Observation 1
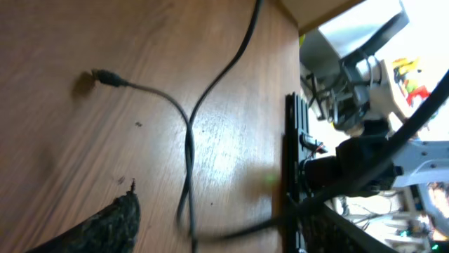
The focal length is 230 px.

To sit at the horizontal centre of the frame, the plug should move right.
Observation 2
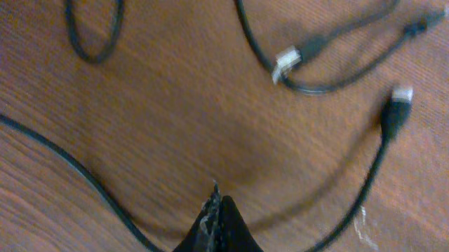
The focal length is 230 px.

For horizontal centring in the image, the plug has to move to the left.
